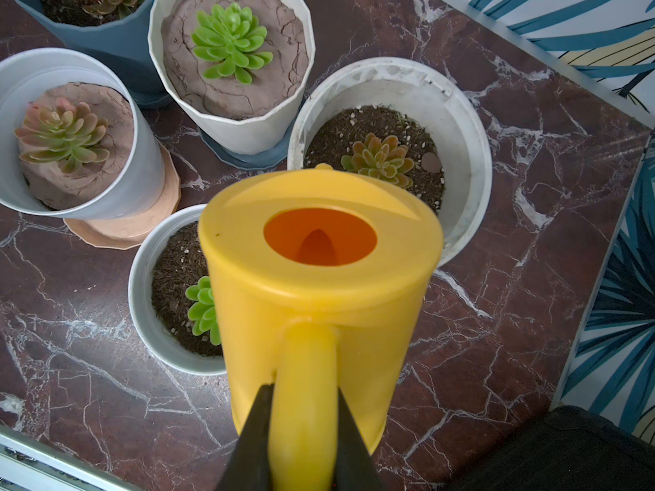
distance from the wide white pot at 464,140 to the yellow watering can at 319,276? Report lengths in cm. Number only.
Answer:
22.7
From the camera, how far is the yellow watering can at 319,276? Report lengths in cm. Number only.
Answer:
7.9
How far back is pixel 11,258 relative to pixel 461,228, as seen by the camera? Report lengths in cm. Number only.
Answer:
4.9
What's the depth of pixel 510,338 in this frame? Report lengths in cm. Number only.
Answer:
40.4
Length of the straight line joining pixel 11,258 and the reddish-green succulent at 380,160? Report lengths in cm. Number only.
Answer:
42.8
